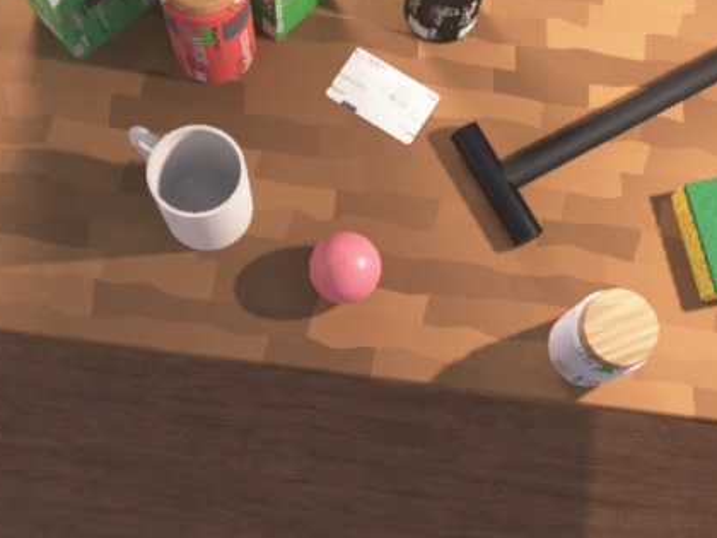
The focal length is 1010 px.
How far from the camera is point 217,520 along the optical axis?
168.3cm

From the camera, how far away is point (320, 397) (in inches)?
68.26

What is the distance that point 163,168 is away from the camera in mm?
782

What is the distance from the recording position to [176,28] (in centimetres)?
77.5

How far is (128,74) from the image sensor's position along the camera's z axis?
86.5cm

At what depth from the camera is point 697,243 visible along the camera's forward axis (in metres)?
0.83

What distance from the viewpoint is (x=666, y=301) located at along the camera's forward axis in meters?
0.84
